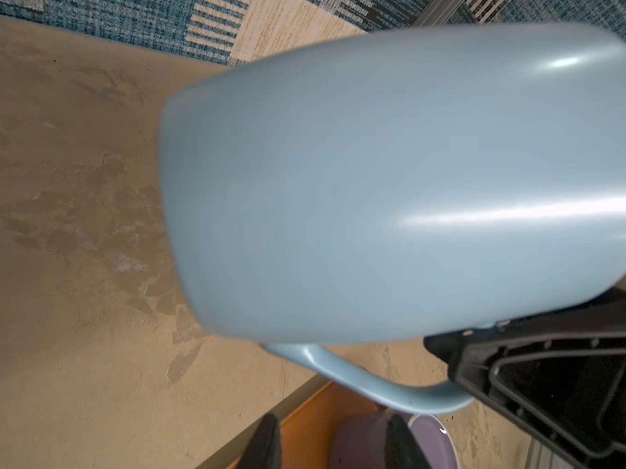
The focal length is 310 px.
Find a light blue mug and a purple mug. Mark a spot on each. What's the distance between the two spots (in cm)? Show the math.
Light blue mug: pixel (408, 183), depth ≈ 6.1 cm
Purple mug: pixel (356, 463), depth ≈ 26.5 cm
Offset across the image ≈ 18.0 cm
Depth offset = 26.5 − 6.1 = 20.4 cm
Straight-line distance = √(offset across the image² + depth offset²) = √(18.0² + 20.4²) = 27.2 cm
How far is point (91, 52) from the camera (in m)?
0.315
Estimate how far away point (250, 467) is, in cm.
7.2
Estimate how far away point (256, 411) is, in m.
0.270
